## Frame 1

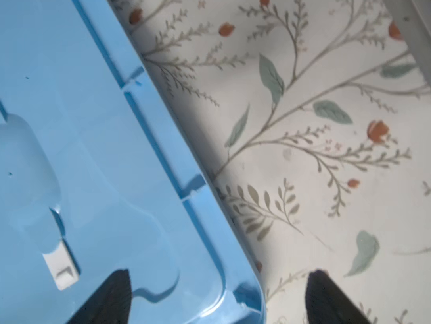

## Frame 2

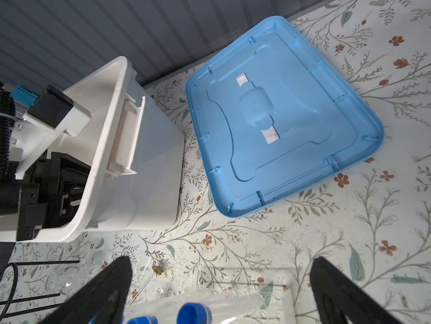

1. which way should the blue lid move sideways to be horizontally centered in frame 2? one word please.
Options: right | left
left
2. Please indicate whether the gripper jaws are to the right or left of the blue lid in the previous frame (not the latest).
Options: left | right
right
